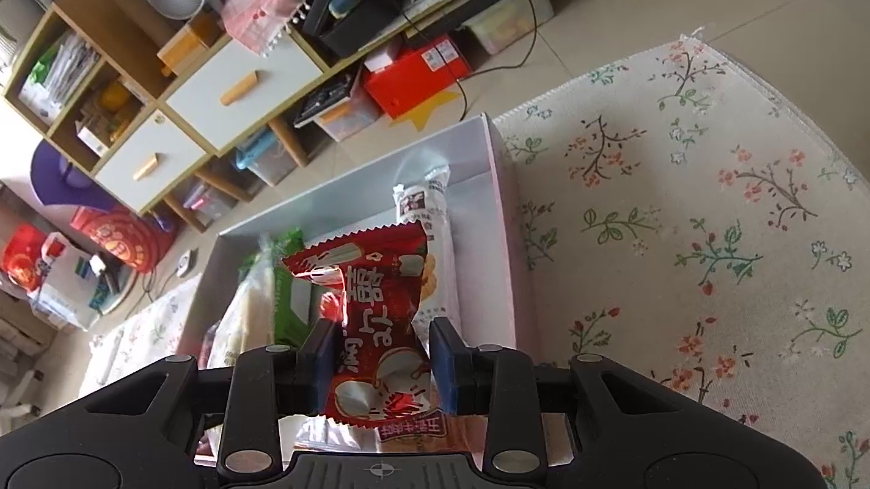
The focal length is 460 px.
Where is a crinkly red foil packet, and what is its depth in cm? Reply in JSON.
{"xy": [380, 383], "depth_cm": 12.8}
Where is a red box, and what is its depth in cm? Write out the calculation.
Pixel: (424, 71)
Endpoints: (374, 99), (458, 49)
Size in the image = √((458 − 374)² + (99 − 49)²) = 98 px
Actual size ≈ 22.0 cm
Depth = focal length × actual size / size in the image = 460 × 22.0 / 98 = 103.3 cm
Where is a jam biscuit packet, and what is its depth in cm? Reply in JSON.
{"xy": [421, 203], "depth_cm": 26.8}
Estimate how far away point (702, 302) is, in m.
0.16
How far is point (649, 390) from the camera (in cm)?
6.8
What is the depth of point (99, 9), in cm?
89.7
